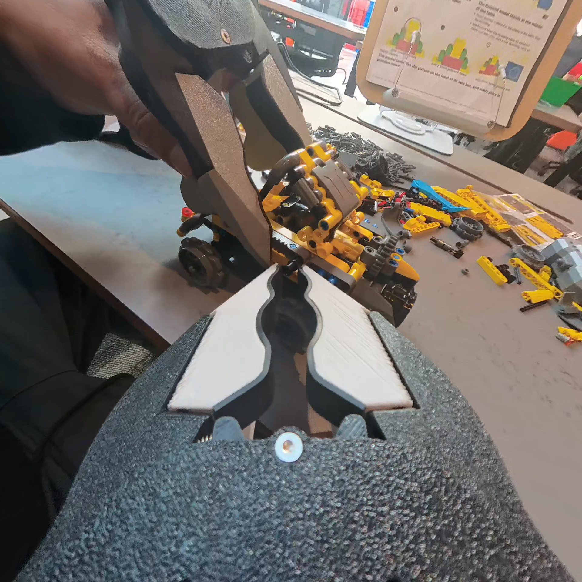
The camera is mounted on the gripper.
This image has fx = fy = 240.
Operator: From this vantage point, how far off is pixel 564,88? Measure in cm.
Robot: 135.0 centimetres
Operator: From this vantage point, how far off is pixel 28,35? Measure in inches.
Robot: 4.8 inches
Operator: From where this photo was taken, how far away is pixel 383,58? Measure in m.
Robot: 0.429 metres
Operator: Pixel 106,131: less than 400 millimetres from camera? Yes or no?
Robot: Yes
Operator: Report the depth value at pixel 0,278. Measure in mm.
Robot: 270 millimetres
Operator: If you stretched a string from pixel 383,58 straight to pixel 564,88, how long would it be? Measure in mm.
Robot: 1780 millimetres
